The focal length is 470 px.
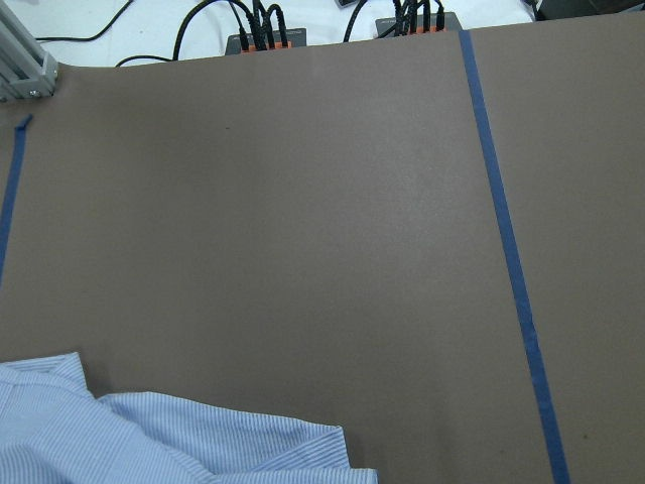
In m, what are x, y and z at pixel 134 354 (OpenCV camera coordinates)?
(-0.138, 0.083, 0.340)

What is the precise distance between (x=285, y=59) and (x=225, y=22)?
0.21 m

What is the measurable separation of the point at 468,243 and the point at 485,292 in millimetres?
39

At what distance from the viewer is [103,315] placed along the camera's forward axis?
351mm

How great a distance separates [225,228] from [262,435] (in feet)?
0.51

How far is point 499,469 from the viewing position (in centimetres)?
29.7

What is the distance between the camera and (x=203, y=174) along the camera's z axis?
0.39 metres

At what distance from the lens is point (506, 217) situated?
35.8 centimetres

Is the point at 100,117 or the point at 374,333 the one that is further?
the point at 100,117

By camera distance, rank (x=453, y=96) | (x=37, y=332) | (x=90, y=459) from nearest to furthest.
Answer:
1. (x=90, y=459)
2. (x=37, y=332)
3. (x=453, y=96)

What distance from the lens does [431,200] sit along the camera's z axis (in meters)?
0.37

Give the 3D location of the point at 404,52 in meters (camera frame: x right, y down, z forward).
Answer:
(0.073, -0.168, 0.419)

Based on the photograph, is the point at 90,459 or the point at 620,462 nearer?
the point at 620,462

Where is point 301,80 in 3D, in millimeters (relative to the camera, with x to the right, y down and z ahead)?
(-20, -143, 416)

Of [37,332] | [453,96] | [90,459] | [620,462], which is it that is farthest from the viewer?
[453,96]

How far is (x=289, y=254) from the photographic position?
1.176ft

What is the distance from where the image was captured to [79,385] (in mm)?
332

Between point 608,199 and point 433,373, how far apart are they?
7.57 inches

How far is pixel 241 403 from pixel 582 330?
243 mm

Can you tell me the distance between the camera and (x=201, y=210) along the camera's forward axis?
14.84 inches

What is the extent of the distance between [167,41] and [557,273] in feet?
1.68

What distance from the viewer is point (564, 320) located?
0.33 m

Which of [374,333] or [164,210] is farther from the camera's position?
[164,210]
